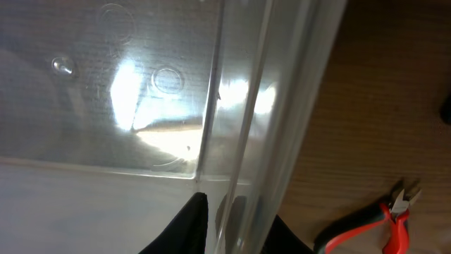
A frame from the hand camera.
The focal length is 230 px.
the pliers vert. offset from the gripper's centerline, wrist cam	0.073 meters down
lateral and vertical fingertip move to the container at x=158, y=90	0.040 meters left; 0.032 meters up
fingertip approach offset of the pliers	0.073 meters
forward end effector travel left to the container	0.066 meters
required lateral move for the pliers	right
